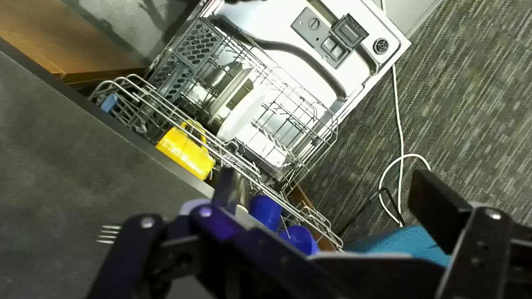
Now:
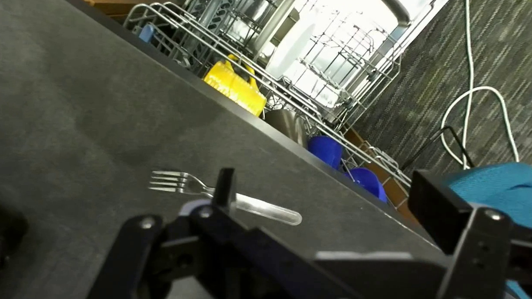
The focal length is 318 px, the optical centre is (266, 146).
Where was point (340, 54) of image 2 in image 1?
[288, 120]
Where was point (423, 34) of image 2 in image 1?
[360, 106]
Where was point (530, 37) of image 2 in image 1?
[446, 115]
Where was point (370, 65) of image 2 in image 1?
[313, 132]
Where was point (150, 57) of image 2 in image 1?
[111, 128]
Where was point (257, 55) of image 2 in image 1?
[213, 117]
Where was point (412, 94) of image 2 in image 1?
[353, 158]
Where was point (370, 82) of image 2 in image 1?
[314, 146]
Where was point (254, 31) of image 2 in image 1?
[212, 96]
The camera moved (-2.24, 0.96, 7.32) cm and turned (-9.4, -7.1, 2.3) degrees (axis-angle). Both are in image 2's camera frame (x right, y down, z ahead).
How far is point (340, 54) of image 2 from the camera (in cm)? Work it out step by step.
Match in image 1: (288, 120)
Lens distortion: small
Without the rotation = (288, 120) rotated by (9.4, 7.1, -2.3) degrees = (327, 64)
Shift in x = 327 - 340 = -13 px
Pixels from centre = 327 - 266 = 61 px
Depth = (focal length * move right - pixels from centre * move ahead) / shift = (318 * (-2.24) - 61 * 7.32) / (-13) = (-712.32 - 446.52) / (-13) = -1158.84 / (-13) = 89.1 cm
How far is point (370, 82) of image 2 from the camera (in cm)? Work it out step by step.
Match in image 1: (314, 146)
Lens distortion: small
Without the rotation = (314, 146) rotated by (9.4, 7.1, -2.3) degrees = (355, 90)
Shift in x = 355 - 370 = -15 px
Pixels from centre = 355 - 266 = 89 px
Depth = (focal length * move right - pixels from centre * move ahead) / shift = (318 * (-2.24) - 89 * 7.32) / (-15) = (-712.32 - 651.48) / (-15) = -1363.8 / (-15) = 90.9 cm
